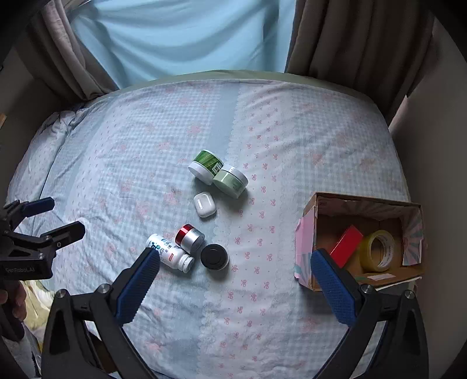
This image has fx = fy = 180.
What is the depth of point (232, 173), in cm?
36.9
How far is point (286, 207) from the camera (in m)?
0.40
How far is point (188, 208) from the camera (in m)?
0.42
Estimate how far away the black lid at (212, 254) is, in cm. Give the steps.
Real span ≈ 5.4 cm
Edge pixels: (209, 244), (218, 270)
Span in pixels = sqrt((218 - 209)^2 + (270 - 244)^2) = 28 px
Distance = focal length * real span / span in pixels = 180 * 5.4 / 28 = 34.7 cm
